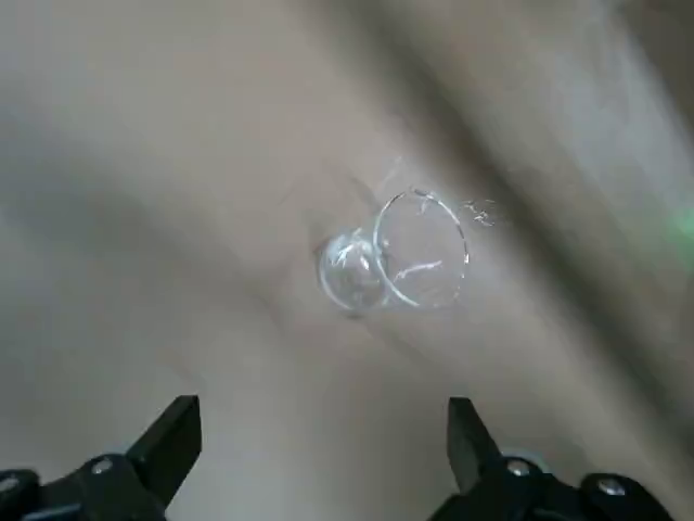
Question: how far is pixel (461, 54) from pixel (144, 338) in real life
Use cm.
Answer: 54.6

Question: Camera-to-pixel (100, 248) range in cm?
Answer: 32.9

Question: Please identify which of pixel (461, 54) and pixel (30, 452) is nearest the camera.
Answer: pixel (30, 452)

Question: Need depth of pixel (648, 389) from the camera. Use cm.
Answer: 63.7

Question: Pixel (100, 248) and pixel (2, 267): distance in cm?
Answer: 6.2

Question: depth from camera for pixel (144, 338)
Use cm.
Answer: 33.1

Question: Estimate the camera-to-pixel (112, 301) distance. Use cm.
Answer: 32.6

